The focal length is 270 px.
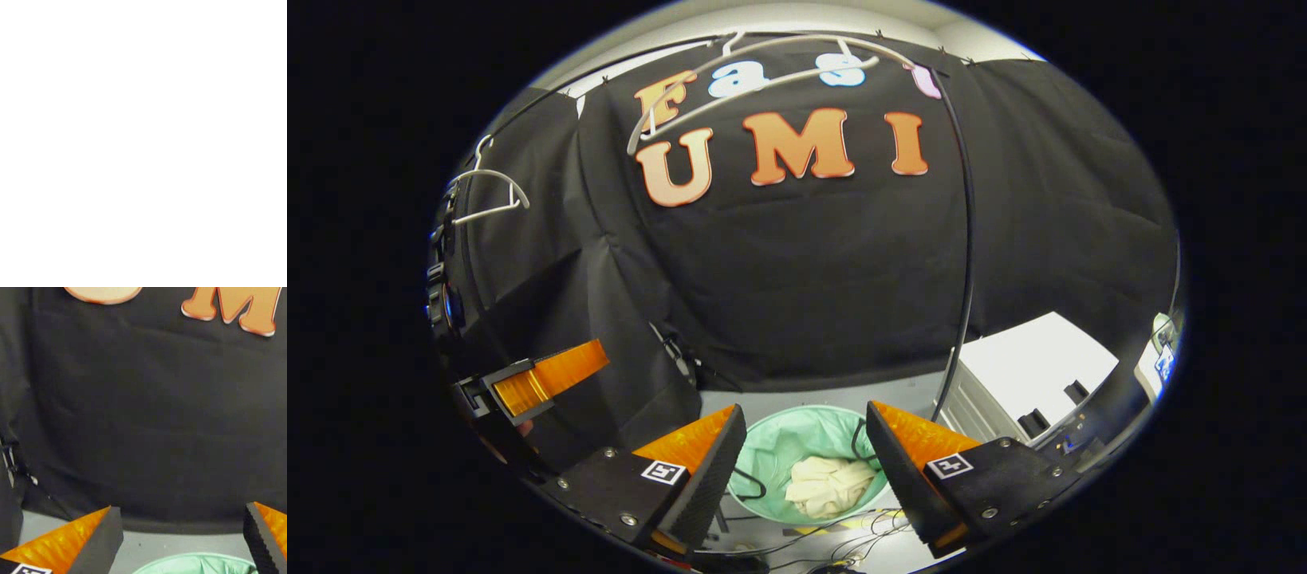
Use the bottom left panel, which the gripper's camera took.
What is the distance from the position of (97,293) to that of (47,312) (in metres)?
0.185

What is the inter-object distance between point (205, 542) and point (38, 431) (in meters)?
0.890

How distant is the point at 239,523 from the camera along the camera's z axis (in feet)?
3.850

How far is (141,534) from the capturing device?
1.142m

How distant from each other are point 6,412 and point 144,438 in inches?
20.67

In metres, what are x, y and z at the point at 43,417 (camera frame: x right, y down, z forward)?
(-0.384, -0.046, 0.962)

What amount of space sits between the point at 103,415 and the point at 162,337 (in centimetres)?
36.8

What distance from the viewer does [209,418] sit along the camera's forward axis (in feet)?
3.053

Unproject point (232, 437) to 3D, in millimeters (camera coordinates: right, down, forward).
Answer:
(334, 34, 967)

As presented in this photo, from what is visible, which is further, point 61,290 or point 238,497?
point 238,497

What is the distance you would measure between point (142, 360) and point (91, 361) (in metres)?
0.173

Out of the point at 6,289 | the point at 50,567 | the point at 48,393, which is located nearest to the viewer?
the point at 50,567

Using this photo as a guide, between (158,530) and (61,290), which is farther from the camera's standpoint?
(158,530)

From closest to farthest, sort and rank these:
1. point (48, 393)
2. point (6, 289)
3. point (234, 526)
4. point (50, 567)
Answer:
1. point (50, 567)
2. point (6, 289)
3. point (48, 393)
4. point (234, 526)

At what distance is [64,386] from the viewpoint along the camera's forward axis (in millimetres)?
891

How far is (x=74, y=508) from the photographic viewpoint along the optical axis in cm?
114.8

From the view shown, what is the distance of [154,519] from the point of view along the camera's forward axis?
46.59 inches

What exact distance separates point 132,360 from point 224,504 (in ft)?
2.665

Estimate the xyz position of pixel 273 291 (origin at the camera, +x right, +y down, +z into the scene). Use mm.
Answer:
(422, -513, 678)

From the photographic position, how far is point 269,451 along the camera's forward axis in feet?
3.235

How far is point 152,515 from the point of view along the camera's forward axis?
3.840 ft

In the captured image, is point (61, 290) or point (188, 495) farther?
point (188, 495)

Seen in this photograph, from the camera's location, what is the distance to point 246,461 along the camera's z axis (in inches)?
39.95
